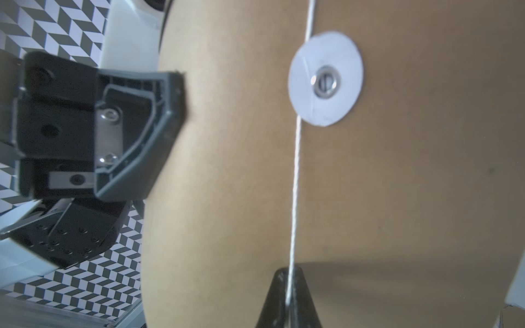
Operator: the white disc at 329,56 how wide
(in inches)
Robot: It measures about 1.0 inches.
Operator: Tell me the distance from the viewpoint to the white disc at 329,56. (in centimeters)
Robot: It's 6.2 centimeters away.
